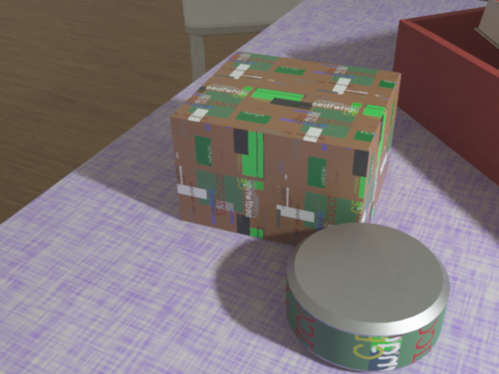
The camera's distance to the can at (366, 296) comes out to 29.7 cm.
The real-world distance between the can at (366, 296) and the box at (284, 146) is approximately 9.8 cm.
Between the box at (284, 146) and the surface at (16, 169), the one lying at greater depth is the surface at (16, 169).
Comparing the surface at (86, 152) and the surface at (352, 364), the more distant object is the surface at (86, 152).
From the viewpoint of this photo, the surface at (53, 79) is 236.3 cm away.
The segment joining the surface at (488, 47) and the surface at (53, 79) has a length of 209.0 cm.
